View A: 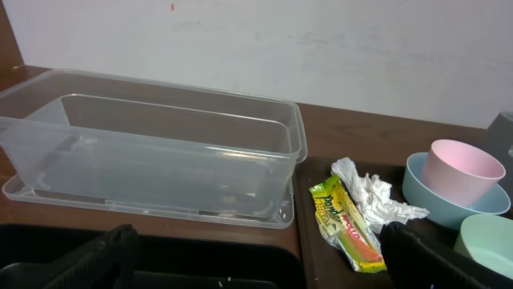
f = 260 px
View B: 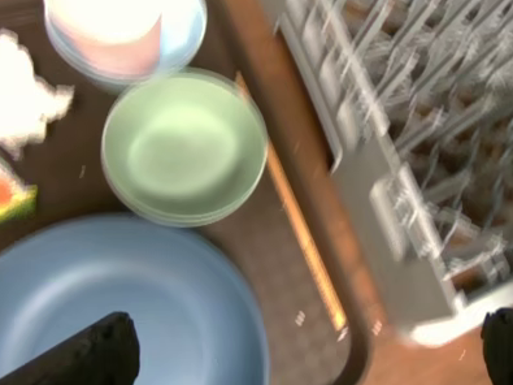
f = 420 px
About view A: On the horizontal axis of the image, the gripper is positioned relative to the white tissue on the left.
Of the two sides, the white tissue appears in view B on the left.
